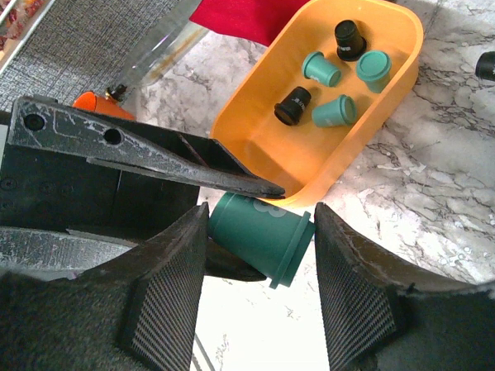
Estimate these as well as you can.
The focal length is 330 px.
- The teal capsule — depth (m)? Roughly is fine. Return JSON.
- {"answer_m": 0.13}
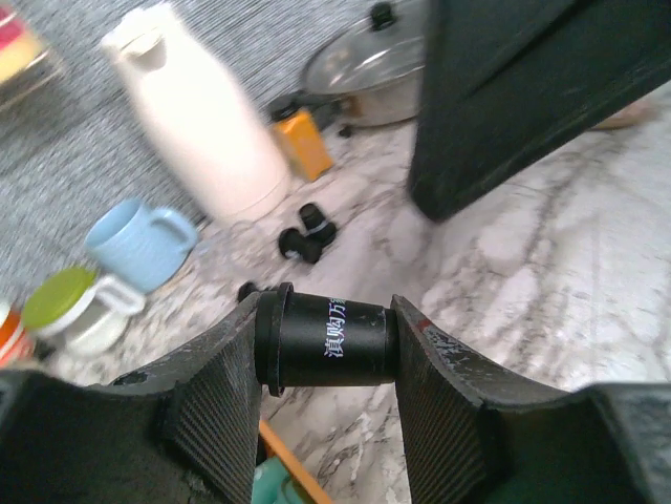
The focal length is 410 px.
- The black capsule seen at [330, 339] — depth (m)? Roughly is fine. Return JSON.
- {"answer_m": 0.12}
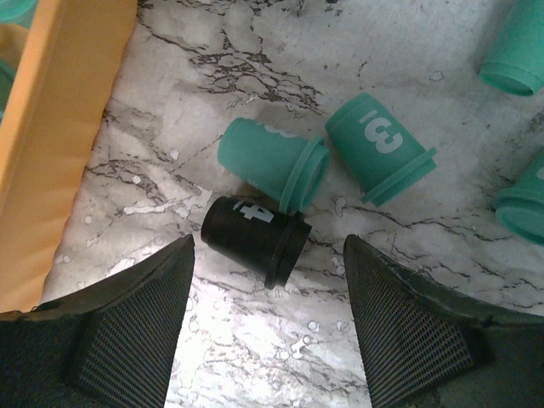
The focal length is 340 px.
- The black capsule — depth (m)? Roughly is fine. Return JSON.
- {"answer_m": 0.14}
